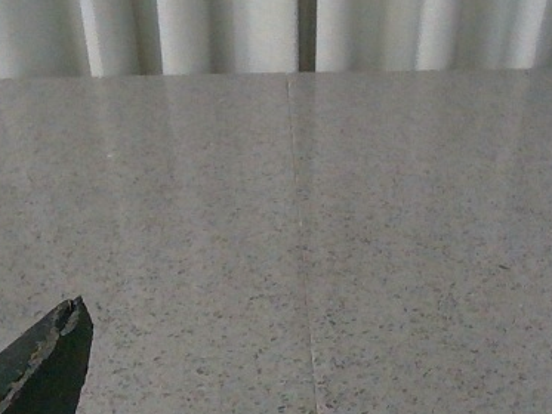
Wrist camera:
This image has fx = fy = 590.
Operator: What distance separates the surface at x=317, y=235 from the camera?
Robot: Roughly 390 mm from the viewpoint.
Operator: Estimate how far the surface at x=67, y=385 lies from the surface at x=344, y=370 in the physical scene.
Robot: 220 mm
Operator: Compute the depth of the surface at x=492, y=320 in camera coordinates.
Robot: Looks like 324 mm.
